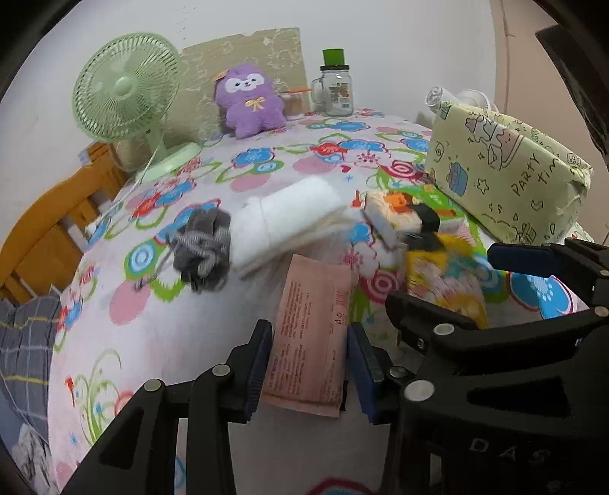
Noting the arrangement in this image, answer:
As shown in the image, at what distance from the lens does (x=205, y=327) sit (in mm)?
145

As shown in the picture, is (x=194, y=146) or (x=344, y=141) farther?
(x=194, y=146)

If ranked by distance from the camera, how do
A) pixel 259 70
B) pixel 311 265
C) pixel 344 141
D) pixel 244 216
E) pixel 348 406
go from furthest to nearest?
1. pixel 259 70
2. pixel 344 141
3. pixel 244 216
4. pixel 311 265
5. pixel 348 406

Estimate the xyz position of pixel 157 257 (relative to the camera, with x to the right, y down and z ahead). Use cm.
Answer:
(-15.1, -0.8, 20.2)

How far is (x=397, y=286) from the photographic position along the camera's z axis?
0.149 meters

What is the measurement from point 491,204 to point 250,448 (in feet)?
0.820

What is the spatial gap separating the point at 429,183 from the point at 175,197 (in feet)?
1.111

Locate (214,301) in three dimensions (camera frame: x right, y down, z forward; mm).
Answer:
(-67, 26, 159)

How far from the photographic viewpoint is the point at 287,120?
1.706 ft

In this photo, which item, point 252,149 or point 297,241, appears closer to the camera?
point 297,241

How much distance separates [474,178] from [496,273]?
88 mm

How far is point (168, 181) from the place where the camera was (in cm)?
35.2

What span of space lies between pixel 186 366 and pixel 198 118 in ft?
2.019

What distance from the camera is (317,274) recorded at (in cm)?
14.1

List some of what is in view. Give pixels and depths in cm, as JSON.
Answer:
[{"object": "flowered tablecloth", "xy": [160, 328], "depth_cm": 14.7}, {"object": "flat pink packet", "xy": [312, 305], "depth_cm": 12.7}, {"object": "folded white towel", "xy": [289, 217], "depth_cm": 15.2}]

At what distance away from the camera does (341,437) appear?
3.64 inches

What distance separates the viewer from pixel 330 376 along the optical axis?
4.06 inches

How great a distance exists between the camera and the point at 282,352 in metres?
0.109
